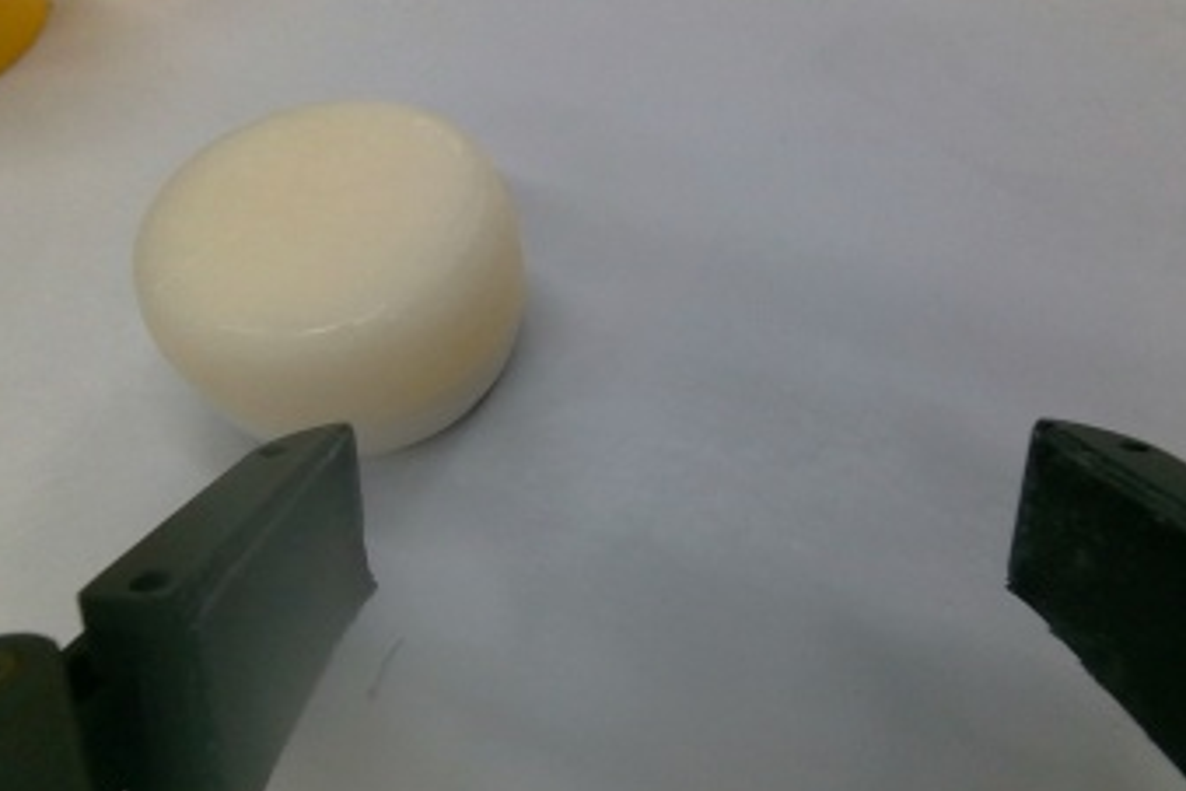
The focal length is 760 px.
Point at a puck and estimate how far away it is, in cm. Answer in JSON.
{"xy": [330, 267], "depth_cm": 12.6}
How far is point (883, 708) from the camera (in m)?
0.123
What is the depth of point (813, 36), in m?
0.209
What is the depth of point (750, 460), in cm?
14.6
